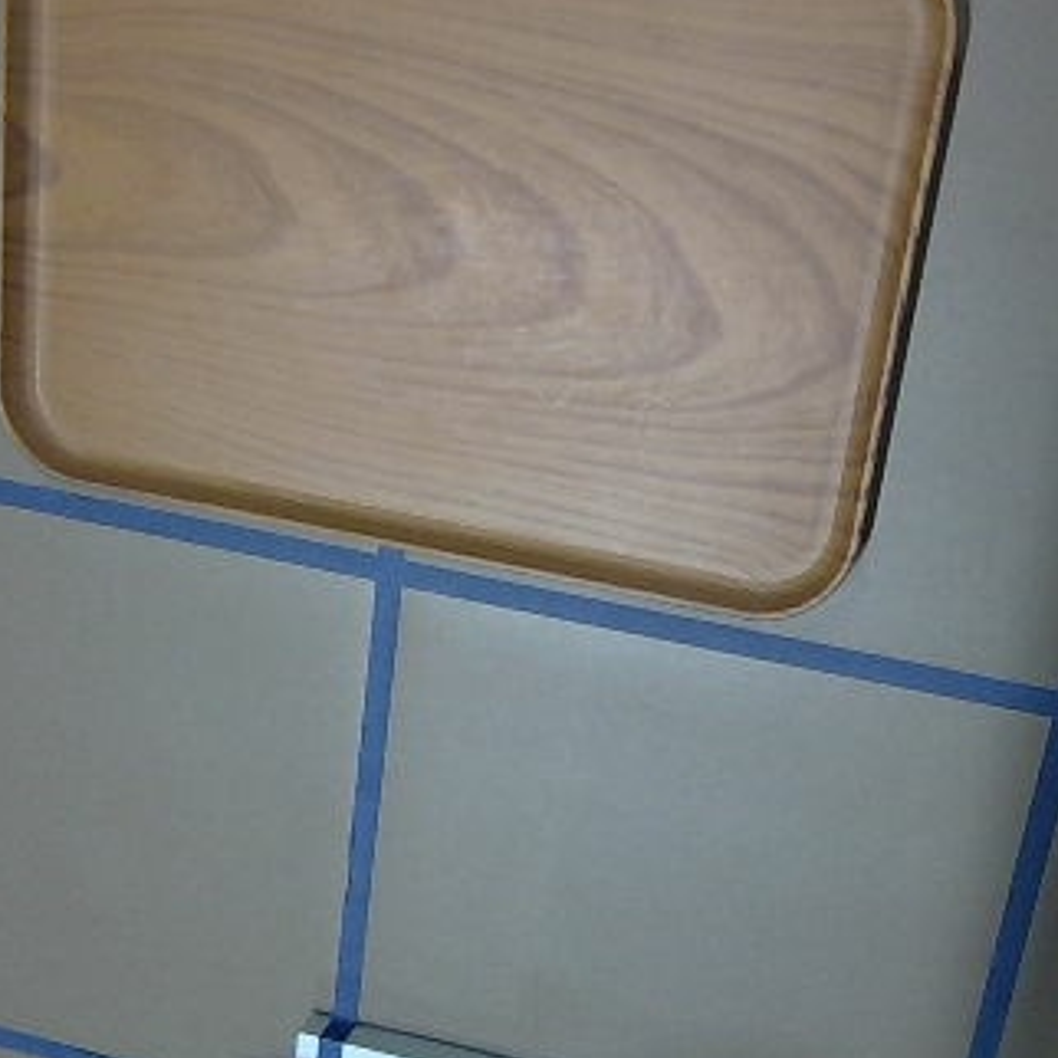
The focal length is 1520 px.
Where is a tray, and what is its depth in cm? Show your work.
Pixel: (464, 205)
Edge pixels: (5, 150), (909, 280)
Size in pixels = sqrt((909 - 5)**2 + (280 - 150)**2) = 913 px
Physical size ~ 30.9 cm
Distance from the camera = focal length * physical size / size in pixels = 1520 * 30.9 / 913 = 51.4 cm
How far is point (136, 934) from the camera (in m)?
0.605
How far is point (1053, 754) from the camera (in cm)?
51.4
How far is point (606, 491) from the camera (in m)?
0.515
